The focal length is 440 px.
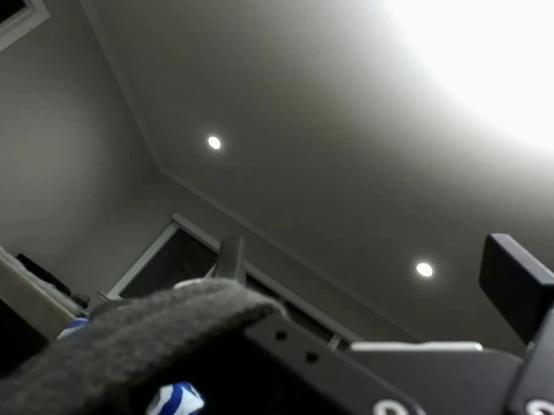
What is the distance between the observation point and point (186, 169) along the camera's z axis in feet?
15.77

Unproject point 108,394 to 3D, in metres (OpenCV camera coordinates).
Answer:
(-0.031, 0.034, 0.080)

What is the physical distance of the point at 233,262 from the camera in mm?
135

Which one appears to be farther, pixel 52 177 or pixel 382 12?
pixel 52 177

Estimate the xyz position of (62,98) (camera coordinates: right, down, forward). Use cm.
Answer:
(-175.6, -89.4, 362.3)

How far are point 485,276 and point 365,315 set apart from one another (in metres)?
4.74

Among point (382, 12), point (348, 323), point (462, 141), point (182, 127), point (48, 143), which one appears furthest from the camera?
point (348, 323)

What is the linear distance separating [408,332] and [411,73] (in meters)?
3.21

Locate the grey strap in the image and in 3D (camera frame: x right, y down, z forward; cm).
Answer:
[157,340], at (-2.6, 2.9, 9.5)

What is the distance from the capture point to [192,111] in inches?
150.43

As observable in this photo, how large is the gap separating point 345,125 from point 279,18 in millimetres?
765

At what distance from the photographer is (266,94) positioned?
3064 mm

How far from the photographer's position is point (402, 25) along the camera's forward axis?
6.648ft

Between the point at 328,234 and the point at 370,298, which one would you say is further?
the point at 370,298

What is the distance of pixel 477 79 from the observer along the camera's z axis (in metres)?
2.00

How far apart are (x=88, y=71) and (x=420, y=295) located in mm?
3459

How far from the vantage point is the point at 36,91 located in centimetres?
338.8

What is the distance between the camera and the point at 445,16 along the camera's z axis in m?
1.87
